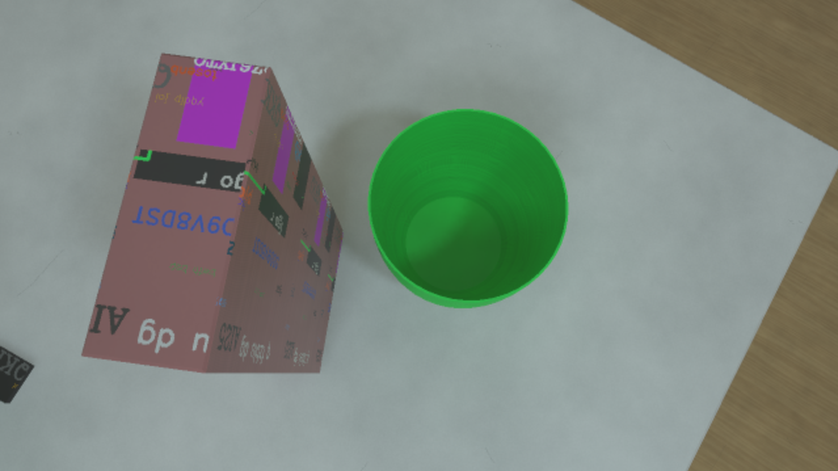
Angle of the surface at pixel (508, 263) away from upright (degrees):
20°
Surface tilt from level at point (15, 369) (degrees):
0°
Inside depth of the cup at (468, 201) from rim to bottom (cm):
8.7 cm
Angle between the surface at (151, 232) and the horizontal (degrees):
0°
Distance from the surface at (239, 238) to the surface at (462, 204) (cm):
21.3 cm
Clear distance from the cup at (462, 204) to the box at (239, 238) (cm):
1.9 cm
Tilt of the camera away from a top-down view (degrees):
12°
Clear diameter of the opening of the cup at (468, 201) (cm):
8.3 cm
